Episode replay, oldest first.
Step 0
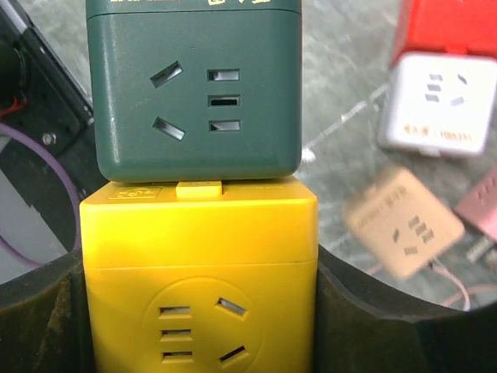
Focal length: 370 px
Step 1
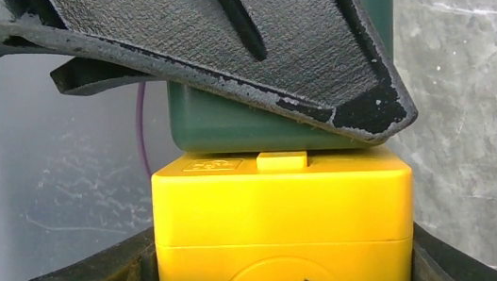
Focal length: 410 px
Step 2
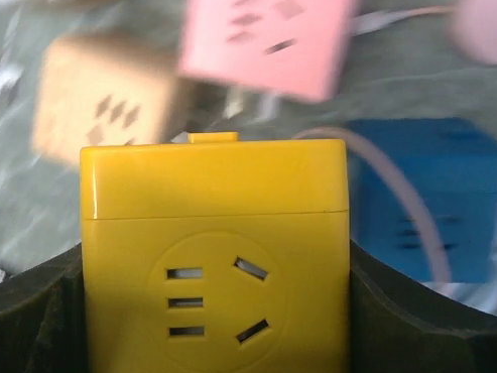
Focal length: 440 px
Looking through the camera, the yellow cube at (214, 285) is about 0.09 metres away.
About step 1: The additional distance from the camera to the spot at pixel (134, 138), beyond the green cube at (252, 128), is 0.38 metres.
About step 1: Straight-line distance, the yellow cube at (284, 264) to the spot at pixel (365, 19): 0.06 metres.
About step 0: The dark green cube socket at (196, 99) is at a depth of 0.09 metres.
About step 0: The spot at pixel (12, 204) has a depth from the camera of 0.39 metres.
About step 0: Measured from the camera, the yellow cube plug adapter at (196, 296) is 0.09 metres away.
